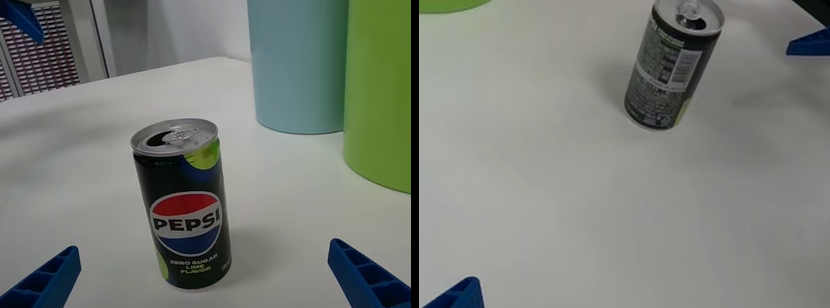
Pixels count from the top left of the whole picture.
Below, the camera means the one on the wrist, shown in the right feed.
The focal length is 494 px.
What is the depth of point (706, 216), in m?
0.367
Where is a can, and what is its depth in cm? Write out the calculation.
Position in the image: (671, 58)
Opposite edges: (638, 49), (704, 71)
Size in pixels = √((704 − 638)² + (71 − 49)²) = 70 px
Physical size ≈ 5.1 cm
Depth = focal length × physical size ÷ size in pixels = 494 × 5.1 ÷ 70 = 36.0 cm
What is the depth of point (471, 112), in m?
0.365
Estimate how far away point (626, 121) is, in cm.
40.2
